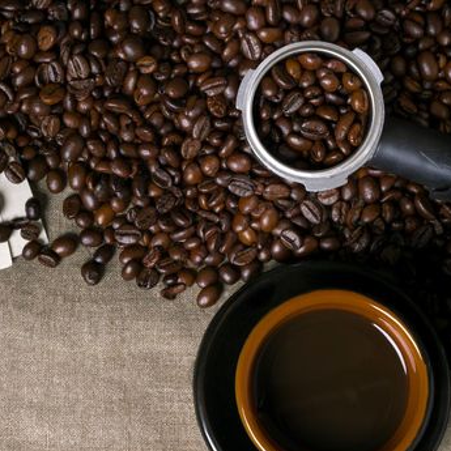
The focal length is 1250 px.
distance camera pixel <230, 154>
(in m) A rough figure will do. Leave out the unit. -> 0.63
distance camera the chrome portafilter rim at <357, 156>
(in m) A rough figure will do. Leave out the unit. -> 0.58
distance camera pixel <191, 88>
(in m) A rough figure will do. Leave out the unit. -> 0.64
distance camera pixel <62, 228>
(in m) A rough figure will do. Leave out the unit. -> 0.66
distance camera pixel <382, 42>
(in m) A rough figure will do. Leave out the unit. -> 0.63
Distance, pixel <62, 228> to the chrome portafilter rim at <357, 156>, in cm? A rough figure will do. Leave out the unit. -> 17
